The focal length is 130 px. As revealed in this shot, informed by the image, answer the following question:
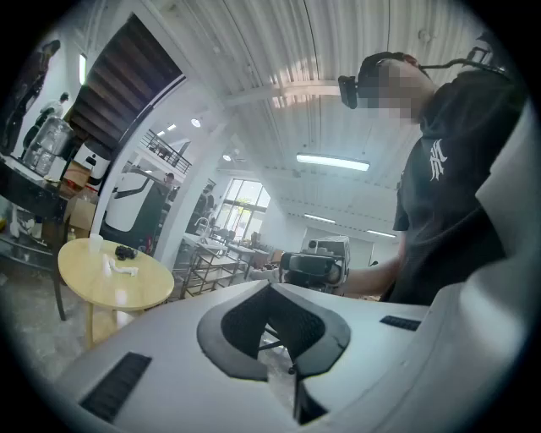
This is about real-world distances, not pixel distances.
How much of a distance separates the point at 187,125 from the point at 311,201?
22.354 ft

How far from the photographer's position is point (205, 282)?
1247 mm

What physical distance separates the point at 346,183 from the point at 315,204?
69.79 inches

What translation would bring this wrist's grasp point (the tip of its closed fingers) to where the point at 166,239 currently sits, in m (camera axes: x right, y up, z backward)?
(-1.302, -0.227, -1.199)

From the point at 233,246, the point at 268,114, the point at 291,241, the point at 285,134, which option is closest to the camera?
the point at 268,114

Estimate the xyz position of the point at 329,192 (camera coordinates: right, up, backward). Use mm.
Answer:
(1611, 685, -3327)

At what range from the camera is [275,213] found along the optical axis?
6.144 metres

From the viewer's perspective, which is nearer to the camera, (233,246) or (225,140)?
(225,140)

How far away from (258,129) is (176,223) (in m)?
2.031

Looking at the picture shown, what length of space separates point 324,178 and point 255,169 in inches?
62.96

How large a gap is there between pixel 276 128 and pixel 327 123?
0.830 m

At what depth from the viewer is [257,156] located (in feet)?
8.898

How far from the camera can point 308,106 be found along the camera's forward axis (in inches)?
54.43

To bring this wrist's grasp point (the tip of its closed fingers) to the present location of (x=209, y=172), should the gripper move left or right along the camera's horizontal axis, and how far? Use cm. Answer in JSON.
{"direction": "left", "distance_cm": 89.3}

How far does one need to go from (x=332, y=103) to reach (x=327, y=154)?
95.7 centimetres

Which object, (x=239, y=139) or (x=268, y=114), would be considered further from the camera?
(x=239, y=139)

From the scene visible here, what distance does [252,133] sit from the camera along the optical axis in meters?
2.163

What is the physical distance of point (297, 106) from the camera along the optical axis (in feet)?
4.712

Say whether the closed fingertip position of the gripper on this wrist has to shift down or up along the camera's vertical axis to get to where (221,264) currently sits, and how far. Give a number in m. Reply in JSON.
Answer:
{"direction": "down", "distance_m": 0.518}

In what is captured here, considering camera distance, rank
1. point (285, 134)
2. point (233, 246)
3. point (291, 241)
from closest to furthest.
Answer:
1. point (285, 134)
2. point (233, 246)
3. point (291, 241)

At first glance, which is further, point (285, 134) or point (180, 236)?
point (285, 134)

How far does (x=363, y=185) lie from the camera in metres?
2.442

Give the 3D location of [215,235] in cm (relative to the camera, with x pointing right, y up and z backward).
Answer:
(-163.1, -54.8, -359.9)

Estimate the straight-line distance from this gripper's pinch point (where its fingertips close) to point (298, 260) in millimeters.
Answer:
96

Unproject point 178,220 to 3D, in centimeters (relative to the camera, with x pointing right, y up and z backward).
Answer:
(-115.8, -4.0, -140.6)

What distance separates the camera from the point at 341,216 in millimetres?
4444

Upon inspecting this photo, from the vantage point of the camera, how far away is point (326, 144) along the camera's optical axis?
188.6 centimetres
